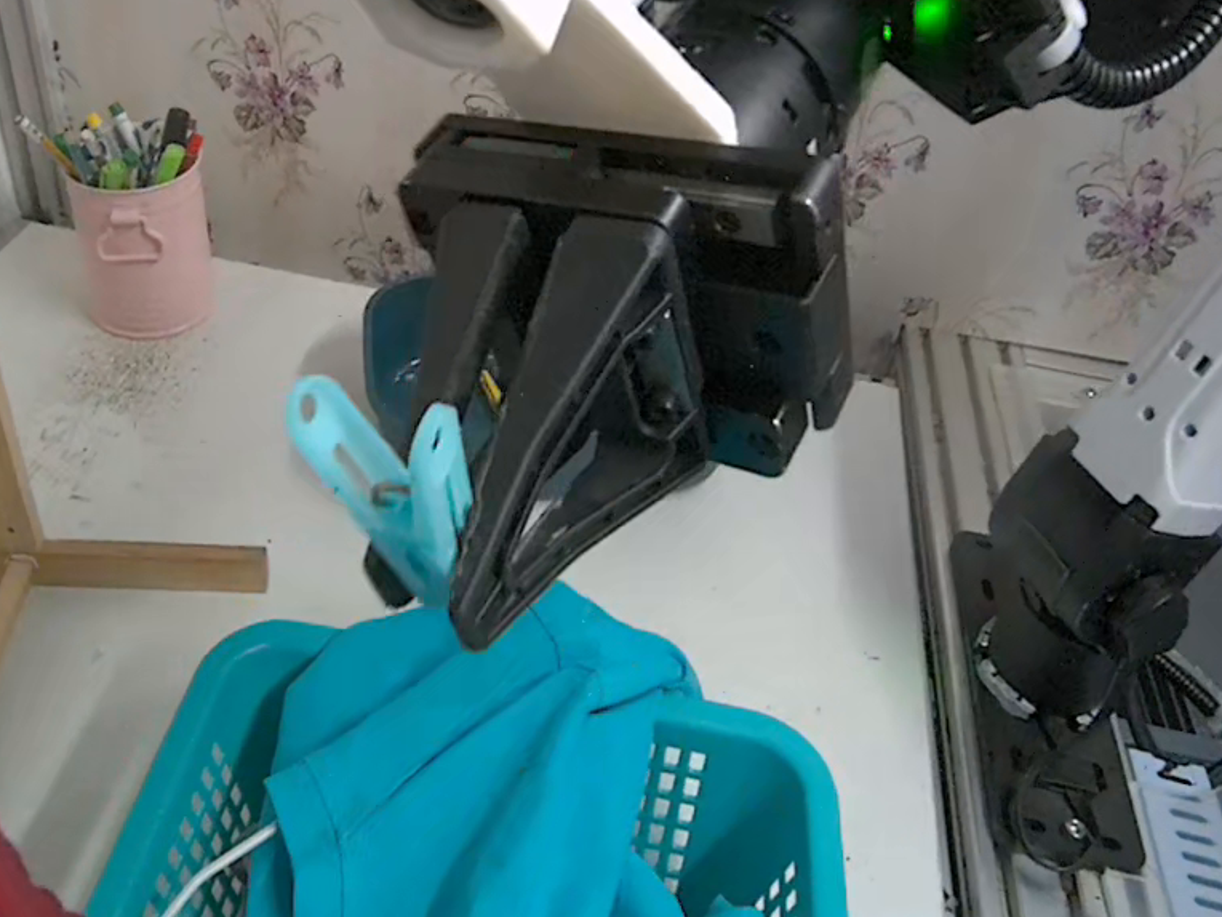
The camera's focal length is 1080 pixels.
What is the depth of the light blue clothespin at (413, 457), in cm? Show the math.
Real size ≈ 2.7 cm
Edge pixels: (348, 510), (458, 422)
Size in pixels = √((458 − 348)² + (510 − 422)²) = 141 px
Distance = focal length × real size / size in pixels = 1080 × 2.7 / 141 = 20.7 cm
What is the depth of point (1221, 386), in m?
0.453
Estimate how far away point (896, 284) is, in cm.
83.8
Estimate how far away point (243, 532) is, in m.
0.649
